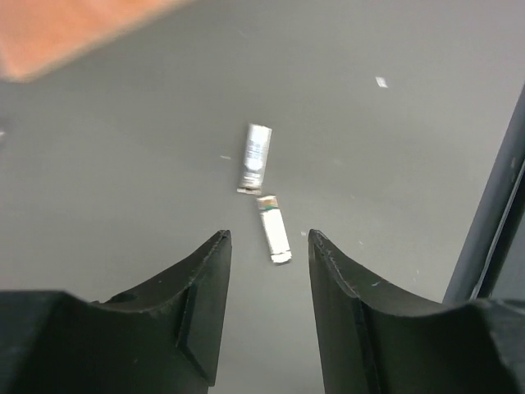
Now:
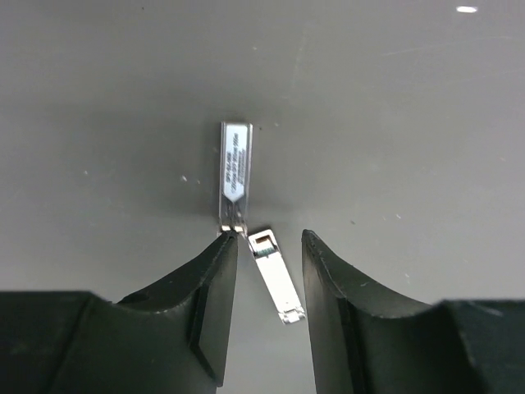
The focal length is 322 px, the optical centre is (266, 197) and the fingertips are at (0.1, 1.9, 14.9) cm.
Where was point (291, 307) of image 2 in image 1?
[282, 251]
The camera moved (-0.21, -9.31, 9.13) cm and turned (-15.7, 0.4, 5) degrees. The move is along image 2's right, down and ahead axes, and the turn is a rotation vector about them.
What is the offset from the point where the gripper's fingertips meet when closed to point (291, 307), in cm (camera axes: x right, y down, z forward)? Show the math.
In image 1: (282, 251)
Lens distortion: small
Corrected for the turn = (282, 251) rotated by (15.7, -0.4, -5) degrees = (280, 161)
Disparity in y = 161 - 307 = -146 px
Pixels from centre = 161 - 197 = -36 px
Depth = (focal length × move down - pixels from centre × move ahead) / disparity = (322 × (-9.31) - (-36) × 9.13) / (-146) = (-2997.82 - (-328.68)) / (-146) = -2669.14 / (-146) = 18.3 cm
Right of the camera = (x - centre x) × depth / focal length = (291 - 266) × 18.3 / 322 = 1.4 cm
Down from the camera = (y - centre y) × depth / focal length = (307 - 197) × 18.3 / 322 = 6.3 cm
From the fingertips = (right, down, depth) - fingertips = (1.4, 6.3, 18.3) - (0.1, 1.9, 14.9) = (1.3, 4.4, 3.4) cm
Would closing now pinch that exact spot? no
